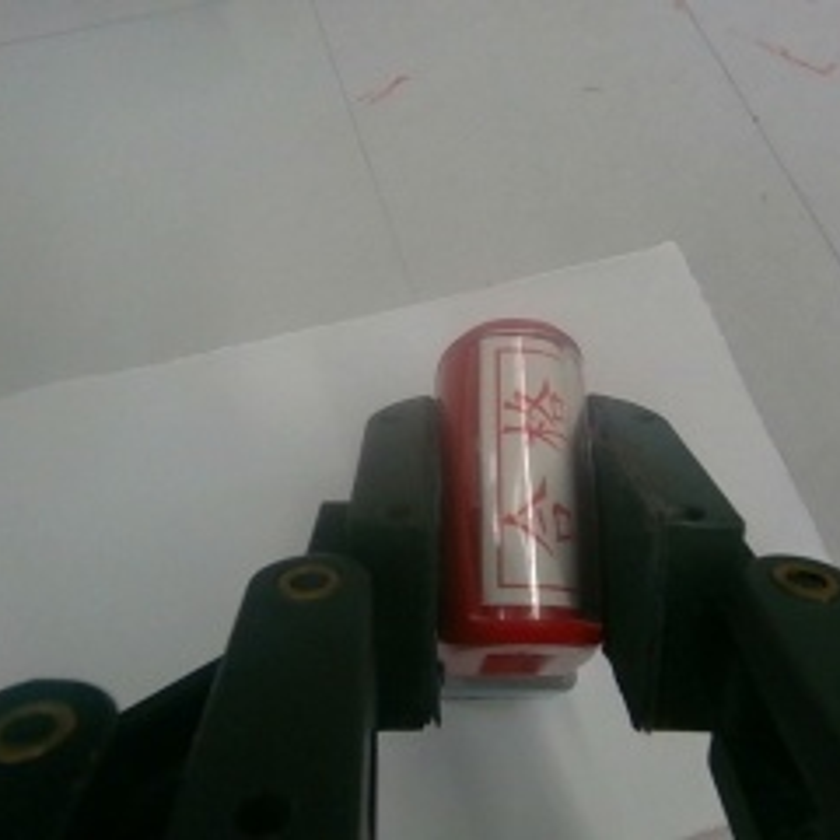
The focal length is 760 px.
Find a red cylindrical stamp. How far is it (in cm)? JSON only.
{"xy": [519, 628], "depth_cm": 8.4}
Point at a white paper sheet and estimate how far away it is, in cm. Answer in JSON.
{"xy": [162, 467], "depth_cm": 14.1}
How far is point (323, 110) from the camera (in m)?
0.178
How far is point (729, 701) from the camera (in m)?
0.072
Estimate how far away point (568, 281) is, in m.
0.159
